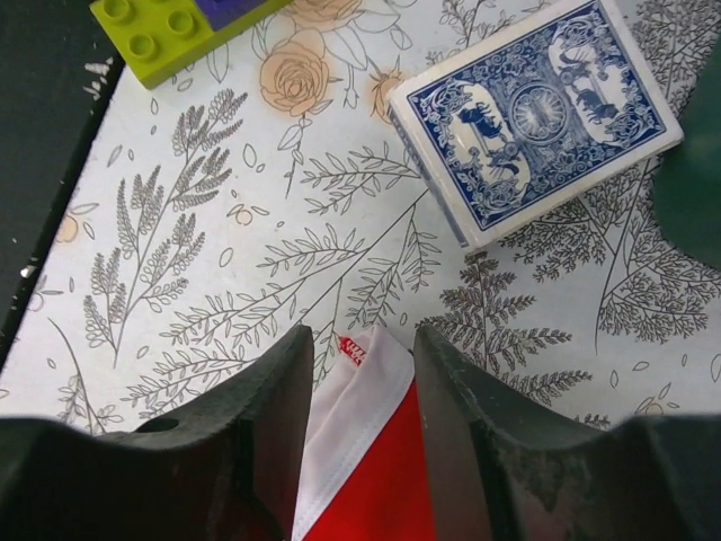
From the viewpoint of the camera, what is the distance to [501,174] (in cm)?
17.2

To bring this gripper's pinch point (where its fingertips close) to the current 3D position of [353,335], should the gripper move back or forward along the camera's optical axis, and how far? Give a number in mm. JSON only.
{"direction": "forward", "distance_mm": 38}

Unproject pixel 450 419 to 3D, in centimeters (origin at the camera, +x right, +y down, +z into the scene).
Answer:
(1.6, 2.7, 8.7)

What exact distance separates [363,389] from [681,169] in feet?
0.466

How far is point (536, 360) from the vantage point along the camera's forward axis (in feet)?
0.624

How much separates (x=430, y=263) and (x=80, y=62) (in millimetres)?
152

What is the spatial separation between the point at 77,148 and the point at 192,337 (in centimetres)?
8.3

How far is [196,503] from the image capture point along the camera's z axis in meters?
0.053

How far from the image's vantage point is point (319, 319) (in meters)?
0.187

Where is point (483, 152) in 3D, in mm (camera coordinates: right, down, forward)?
(44, -42, 172)

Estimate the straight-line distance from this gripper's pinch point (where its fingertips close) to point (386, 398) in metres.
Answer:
0.047

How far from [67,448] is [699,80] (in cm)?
23.6

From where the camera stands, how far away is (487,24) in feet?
0.631

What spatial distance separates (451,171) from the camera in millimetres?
171

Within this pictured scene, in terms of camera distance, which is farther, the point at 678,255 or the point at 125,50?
the point at 678,255

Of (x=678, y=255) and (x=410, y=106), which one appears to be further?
(x=678, y=255)

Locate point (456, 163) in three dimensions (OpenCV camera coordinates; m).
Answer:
(0.034, -0.037, 0.171)

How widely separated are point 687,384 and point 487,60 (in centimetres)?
15.0

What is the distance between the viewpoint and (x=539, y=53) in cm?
17.4

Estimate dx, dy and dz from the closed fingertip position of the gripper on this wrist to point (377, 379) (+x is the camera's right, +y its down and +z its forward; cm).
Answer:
(0.6, 2.2, 3.8)

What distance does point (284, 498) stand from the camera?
100 millimetres

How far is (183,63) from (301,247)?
0.081 meters

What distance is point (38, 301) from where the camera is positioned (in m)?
0.181

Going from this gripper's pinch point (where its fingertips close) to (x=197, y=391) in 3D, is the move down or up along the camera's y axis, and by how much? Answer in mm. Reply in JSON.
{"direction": "down", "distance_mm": 26}
